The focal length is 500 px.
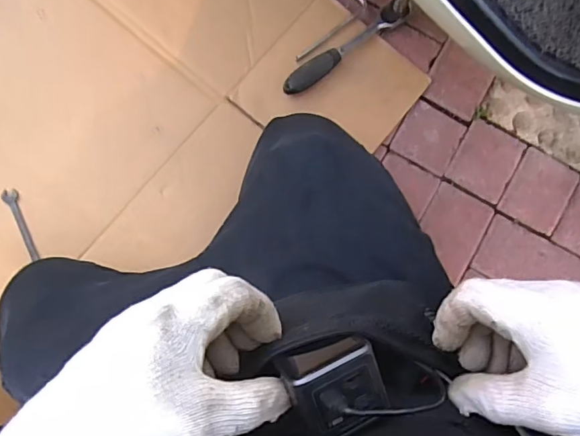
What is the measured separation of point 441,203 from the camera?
0.774m

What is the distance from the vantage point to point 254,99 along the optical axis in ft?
2.554

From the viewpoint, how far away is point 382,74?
0.782 m

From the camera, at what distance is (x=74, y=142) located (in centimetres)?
77.6

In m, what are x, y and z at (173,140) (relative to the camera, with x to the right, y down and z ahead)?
(-0.179, -0.119, 0.776)

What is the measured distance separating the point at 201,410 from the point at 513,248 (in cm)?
65.2

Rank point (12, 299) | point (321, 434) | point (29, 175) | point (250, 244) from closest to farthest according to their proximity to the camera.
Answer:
point (321, 434), point (250, 244), point (12, 299), point (29, 175)

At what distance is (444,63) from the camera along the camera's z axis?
80.3cm

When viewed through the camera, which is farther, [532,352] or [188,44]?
[188,44]

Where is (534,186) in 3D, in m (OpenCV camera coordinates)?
(0.389, -0.050, 0.774)

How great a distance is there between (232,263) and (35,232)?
39.5 centimetres

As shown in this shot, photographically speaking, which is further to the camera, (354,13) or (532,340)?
(354,13)

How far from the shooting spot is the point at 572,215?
0.766 meters

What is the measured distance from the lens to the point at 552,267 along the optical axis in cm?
76.3

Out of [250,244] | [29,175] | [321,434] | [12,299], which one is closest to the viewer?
[321,434]

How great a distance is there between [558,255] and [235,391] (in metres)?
0.670

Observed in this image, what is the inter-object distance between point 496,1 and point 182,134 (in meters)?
0.480

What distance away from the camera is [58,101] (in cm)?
78.3

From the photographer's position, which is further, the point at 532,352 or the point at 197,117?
the point at 197,117

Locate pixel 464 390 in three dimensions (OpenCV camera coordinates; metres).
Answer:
(0.113, 0.112, 0.314)

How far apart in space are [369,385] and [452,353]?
8.6 cm

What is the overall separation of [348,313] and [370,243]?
0.146 metres

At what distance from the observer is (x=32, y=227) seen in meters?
0.754
